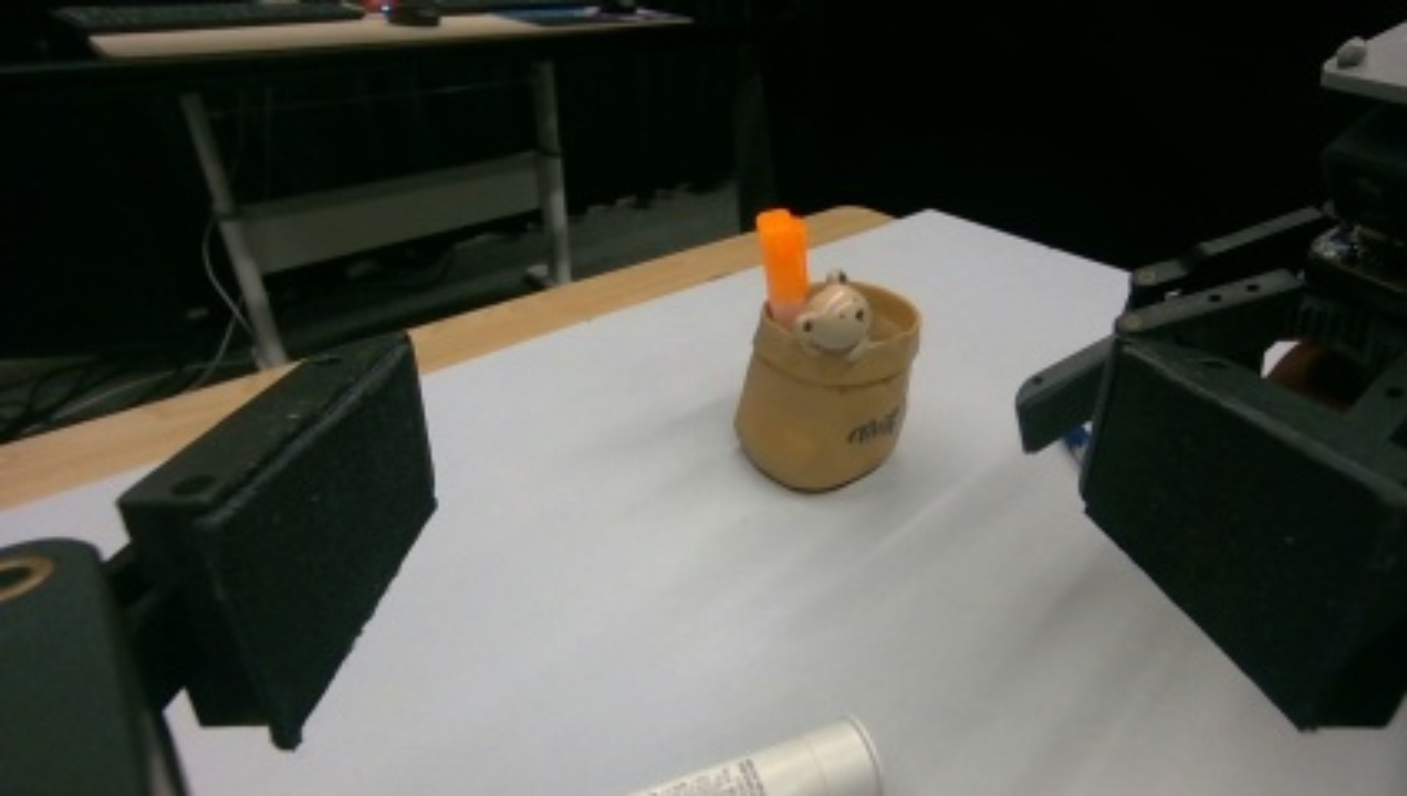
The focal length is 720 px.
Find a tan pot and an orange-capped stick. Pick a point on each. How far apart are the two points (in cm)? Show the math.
Tan pot: pixel (817, 422), depth ≈ 32.7 cm
Orange-capped stick: pixel (778, 223), depth ≈ 31.0 cm
Gap in the image plane ≈ 8.8 cm
Depth gap = 32.7 − 31.0 = 1.7 cm
Total distance = √(gap in the image plane² + depth gap²) = √(8.8² + 1.7²) = 9.0 cm
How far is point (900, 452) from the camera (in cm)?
37.7
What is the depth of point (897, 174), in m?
1.30
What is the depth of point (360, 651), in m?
0.27
